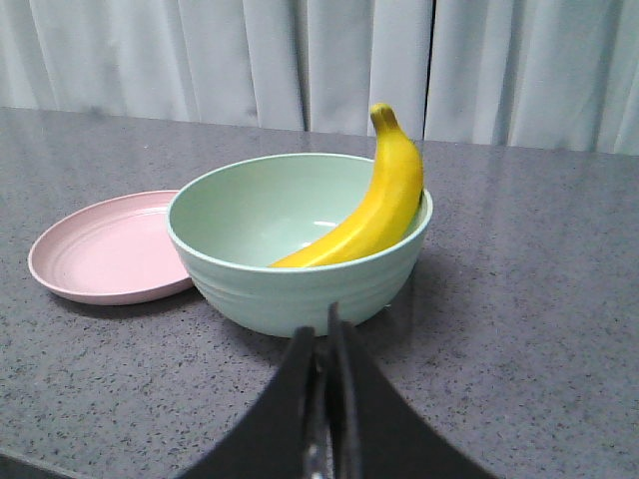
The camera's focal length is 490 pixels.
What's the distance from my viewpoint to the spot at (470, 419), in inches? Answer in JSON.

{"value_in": 12.2}

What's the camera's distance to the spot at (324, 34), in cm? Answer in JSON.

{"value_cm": 74.7}

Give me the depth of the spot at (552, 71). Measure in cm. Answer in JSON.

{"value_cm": 67.2}

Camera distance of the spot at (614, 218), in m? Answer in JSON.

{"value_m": 0.535}

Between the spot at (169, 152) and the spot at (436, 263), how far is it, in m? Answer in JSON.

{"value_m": 0.477}

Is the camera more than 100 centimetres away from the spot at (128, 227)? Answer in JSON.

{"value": false}

